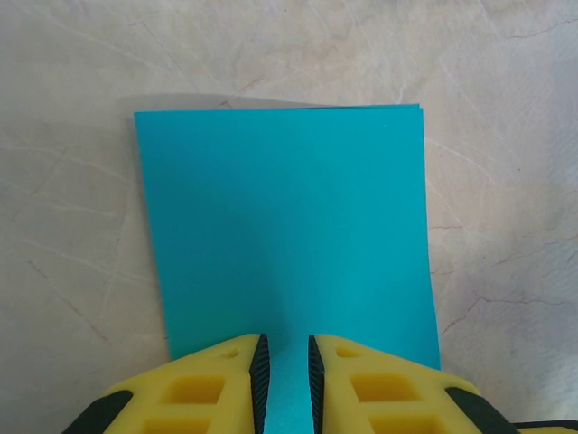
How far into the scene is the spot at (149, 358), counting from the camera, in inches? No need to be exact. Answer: It's 3 inches away.
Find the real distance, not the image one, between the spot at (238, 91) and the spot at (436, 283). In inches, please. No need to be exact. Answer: roughly 4 inches
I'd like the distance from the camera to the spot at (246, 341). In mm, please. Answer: About 83 millimetres.
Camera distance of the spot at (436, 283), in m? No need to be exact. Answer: 0.13 metres.
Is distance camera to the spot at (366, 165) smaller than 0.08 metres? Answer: No.
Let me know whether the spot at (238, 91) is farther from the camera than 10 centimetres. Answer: No.
